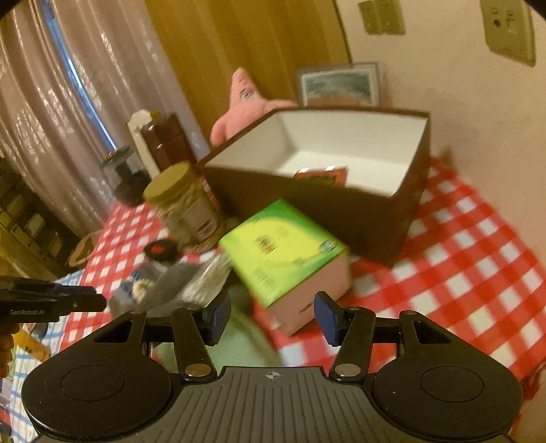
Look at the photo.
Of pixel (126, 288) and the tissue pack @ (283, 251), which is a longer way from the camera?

Pixel (126, 288).

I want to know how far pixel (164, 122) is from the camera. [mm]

548mm.

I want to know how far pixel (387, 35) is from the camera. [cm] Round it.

38cm.

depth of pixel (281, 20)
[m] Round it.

0.51m.

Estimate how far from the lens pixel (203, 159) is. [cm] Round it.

43cm.

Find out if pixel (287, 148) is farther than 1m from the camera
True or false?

False.

